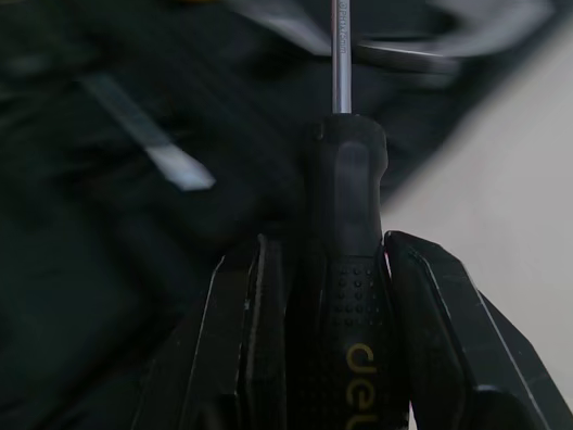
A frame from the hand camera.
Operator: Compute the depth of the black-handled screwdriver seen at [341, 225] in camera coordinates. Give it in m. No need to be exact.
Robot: 0.09 m
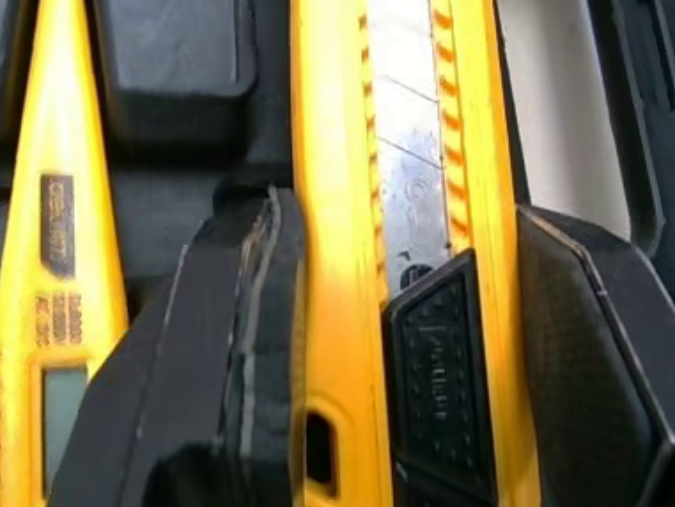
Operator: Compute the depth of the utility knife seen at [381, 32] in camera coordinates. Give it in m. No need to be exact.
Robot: 0.10 m
